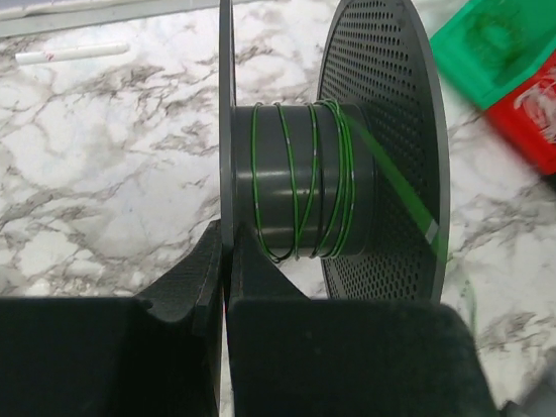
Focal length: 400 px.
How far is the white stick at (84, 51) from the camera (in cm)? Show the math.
Physical size ≈ 12.7 cm
Edges: (16, 59), (130, 47)
Size in the image = √((130 − 16)² + (59 − 47)²) = 115 px
Distance = focal length × physical size ÷ size in the image = 400 × 12.7 ÷ 115 = 44.2 cm
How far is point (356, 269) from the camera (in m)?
0.19
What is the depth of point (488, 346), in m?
0.48
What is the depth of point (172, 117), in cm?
47.0
